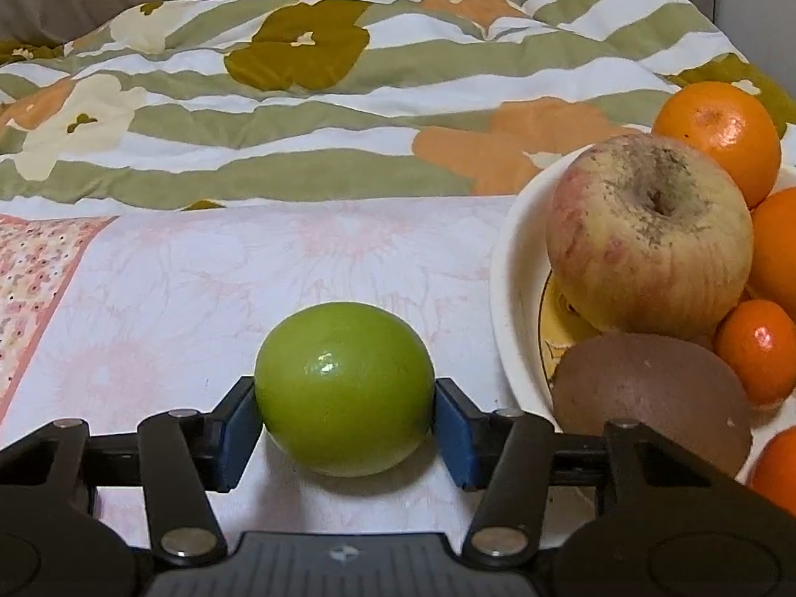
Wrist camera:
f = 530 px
Grasp planning: width of the green apple at (x=343, y=376) in centimeters? Leave out the unit.
=> 4.5
Which is further off, the kiwi at (x=662, y=382) or the white bowl at (x=520, y=267)?
=> white bowl
